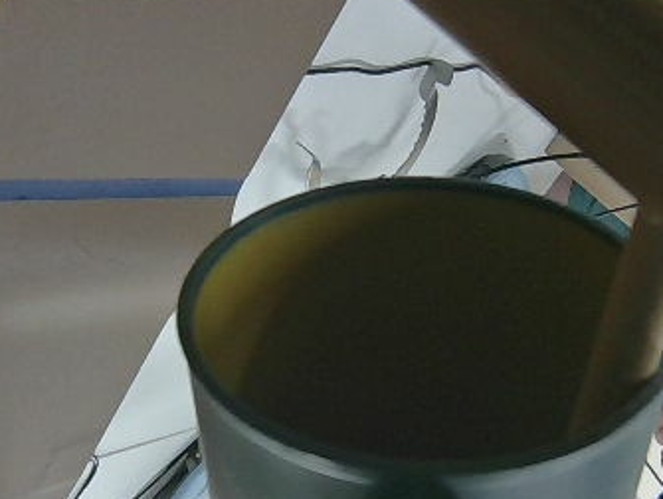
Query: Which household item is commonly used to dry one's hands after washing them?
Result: A towel.
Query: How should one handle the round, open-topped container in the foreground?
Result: It should be grasped gently by its outer wall and kept level to avoid tipping it.
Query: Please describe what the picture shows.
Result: The picture shows a close view of a round, open-topped container with a dark interior, with a crumpled white sheet, a brown surface bearing a blue strip, and brown bar-like shapes around it.
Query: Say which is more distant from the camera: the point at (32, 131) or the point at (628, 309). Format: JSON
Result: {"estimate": "point at (32, 131)"}
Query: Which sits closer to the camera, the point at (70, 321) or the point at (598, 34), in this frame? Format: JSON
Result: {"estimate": "point at (598, 34)"}
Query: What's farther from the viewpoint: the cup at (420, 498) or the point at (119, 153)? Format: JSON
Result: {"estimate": "point at (119, 153)"}
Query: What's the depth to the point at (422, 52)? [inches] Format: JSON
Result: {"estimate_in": 28.2}
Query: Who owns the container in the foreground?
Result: The photo cannot show that.
